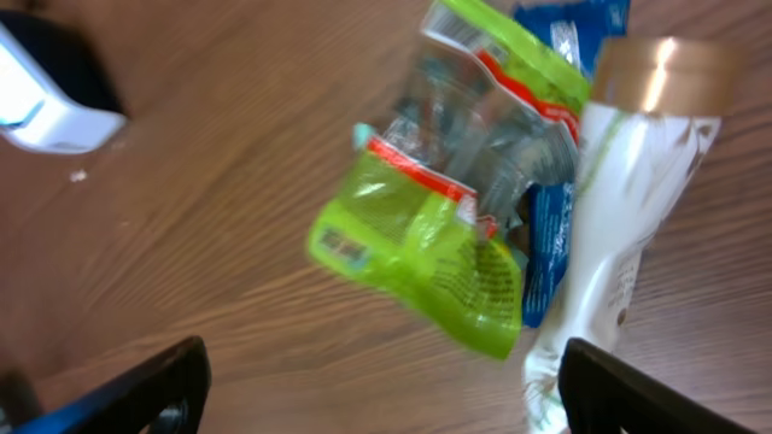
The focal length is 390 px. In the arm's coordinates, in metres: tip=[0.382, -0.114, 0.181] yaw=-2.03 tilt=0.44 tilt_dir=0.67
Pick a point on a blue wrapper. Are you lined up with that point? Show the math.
Blue wrapper: at (572, 25)
Going straight down, the gripper lands at: (475, 231)
Error right in the picture ≈ 0.035 m
Error up in the picture ≈ 0.102 m
Picture right, in the arm's axes = (cos(yaw), sin(yaw)) = (cos(-2.03), sin(-2.03)) = (-0.443, -0.896)
Picture up, in the arm's axes = (-sin(yaw), cos(yaw)) = (0.896, -0.443)
Move = error right × picture right + error up × picture up = 0.035 × (-0.443, -0.896) + 0.102 × (0.896, -0.443) = (0.076, -0.077) m
New position = tip + move = (0.382, -0.114) + (0.076, -0.077) = (0.458, -0.191) m
Length of the move = √(0.076² + (-0.077)²) = 0.108 m
Lined up (within 0.02 m)? 0.108 ≥ 0.02, so no
